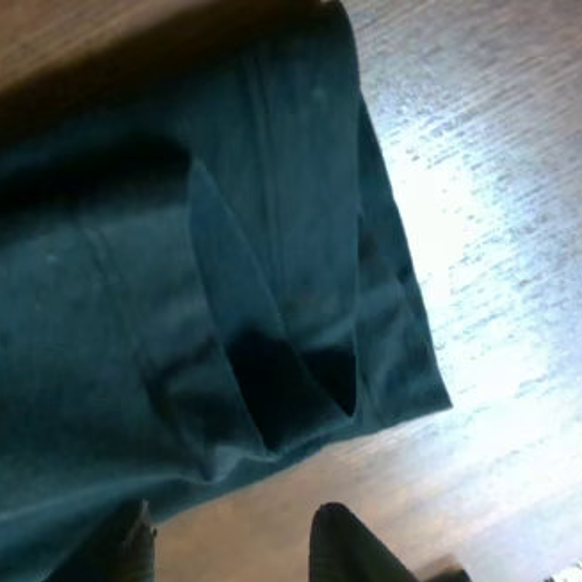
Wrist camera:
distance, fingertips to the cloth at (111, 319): 7.7 centimeters
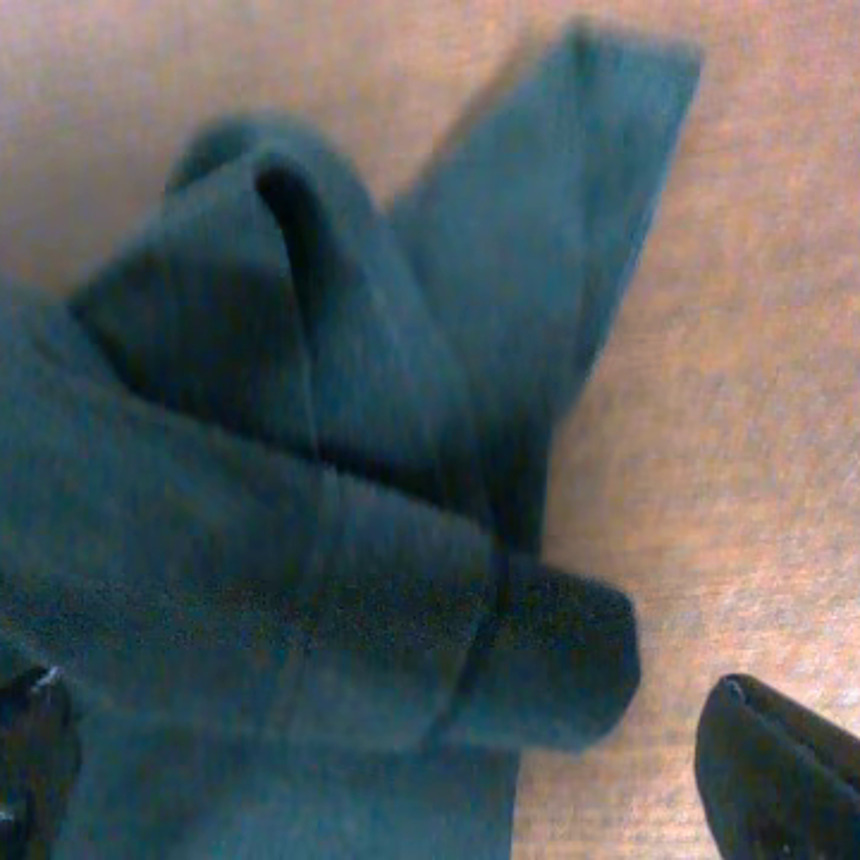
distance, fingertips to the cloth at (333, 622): 4.4 centimeters
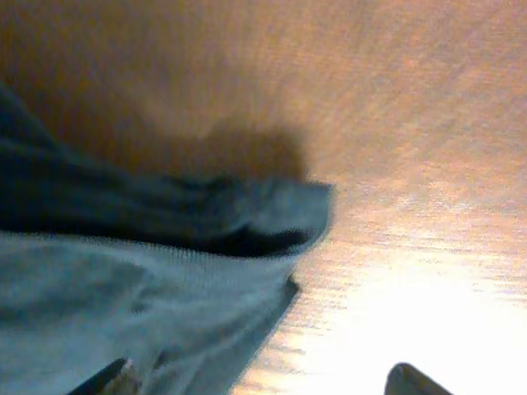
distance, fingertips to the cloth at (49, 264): 11.6 centimeters
